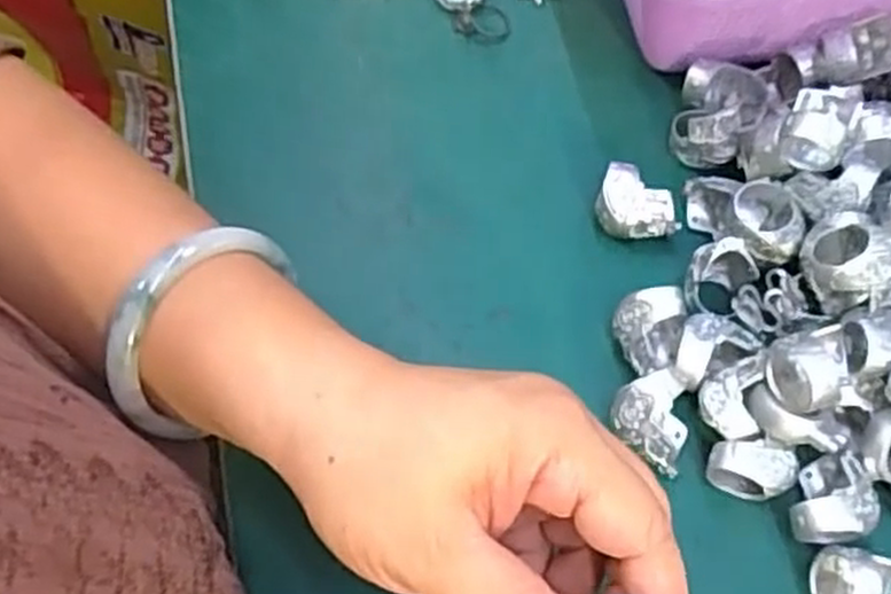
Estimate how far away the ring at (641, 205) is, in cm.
35.3
